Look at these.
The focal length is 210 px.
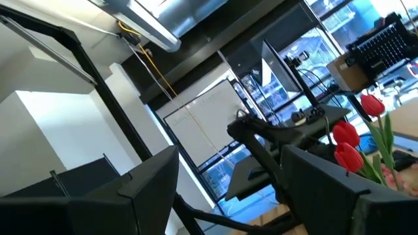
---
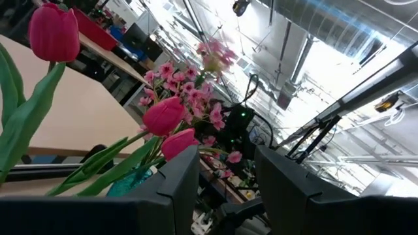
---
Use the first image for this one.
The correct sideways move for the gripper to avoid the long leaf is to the left.
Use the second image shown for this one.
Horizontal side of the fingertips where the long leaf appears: left
